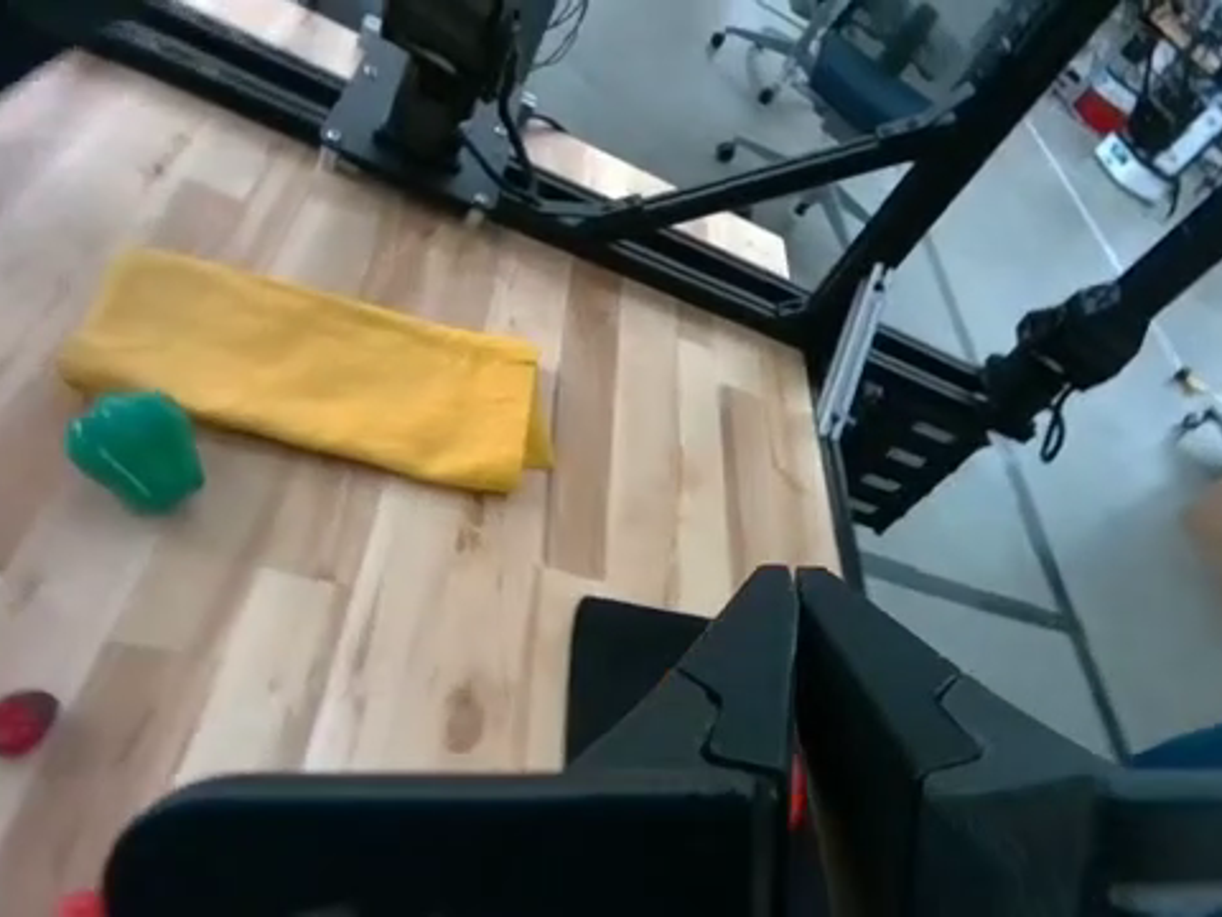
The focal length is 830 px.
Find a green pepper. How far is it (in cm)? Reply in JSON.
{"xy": [128, 441], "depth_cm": 35.9}
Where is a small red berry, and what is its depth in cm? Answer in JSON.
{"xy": [16, 722], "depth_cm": 30.0}
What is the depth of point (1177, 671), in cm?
250.3
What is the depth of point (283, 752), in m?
0.349
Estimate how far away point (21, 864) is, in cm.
28.7
